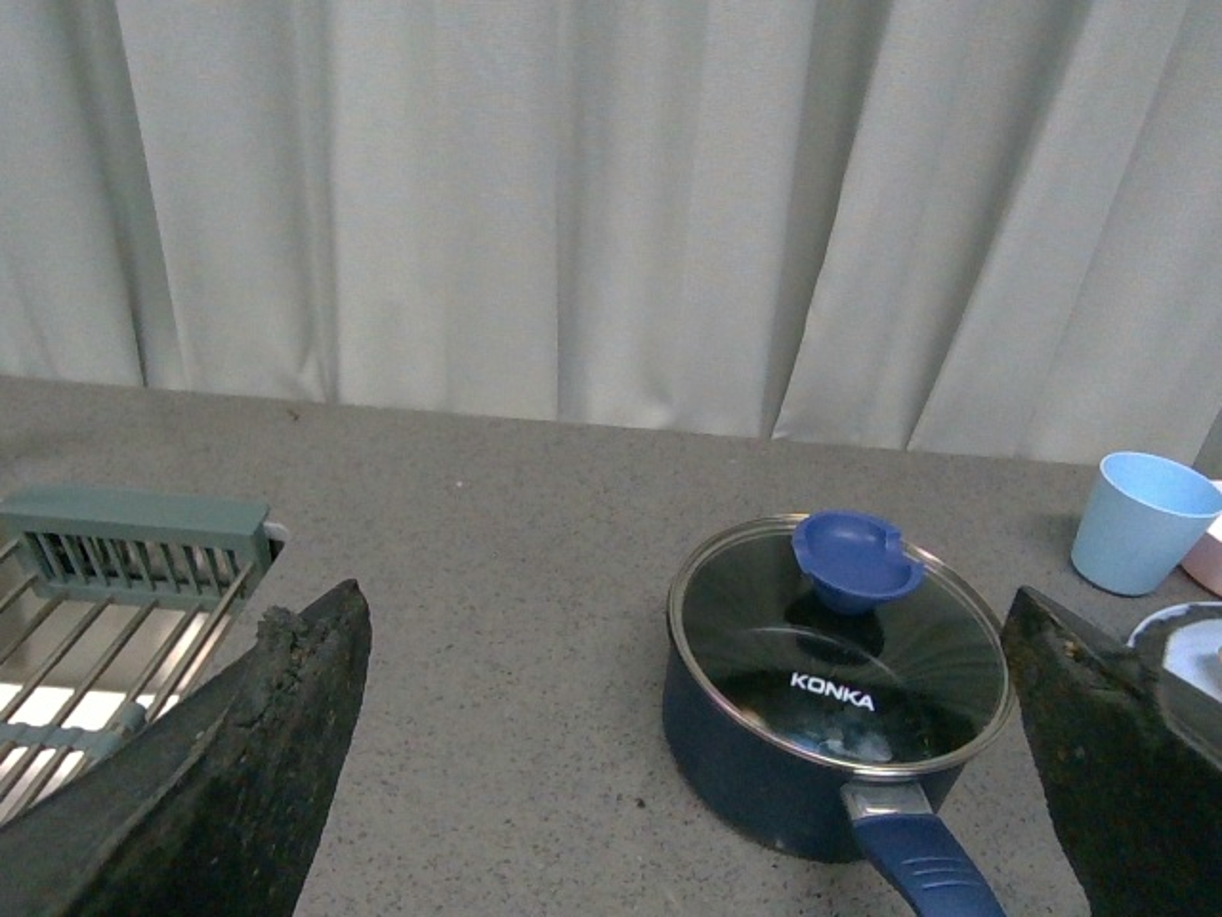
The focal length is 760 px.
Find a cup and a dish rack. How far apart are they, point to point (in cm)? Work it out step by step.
Cup: at (1152, 505), depth: about 50.8 cm
Dish rack: at (125, 583), depth: about 59.3 cm
Gap across the image: about 74.8 cm
Depth gap = 59.3 - 50.8 = 8.5 cm
Total distance = sqrt(gap across the image^2 + depth gap^2) = sqrt(74.8^2 + 8.5^2) = 75.3 cm
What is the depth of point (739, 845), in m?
0.376
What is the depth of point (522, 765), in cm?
40.4
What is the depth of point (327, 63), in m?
0.555
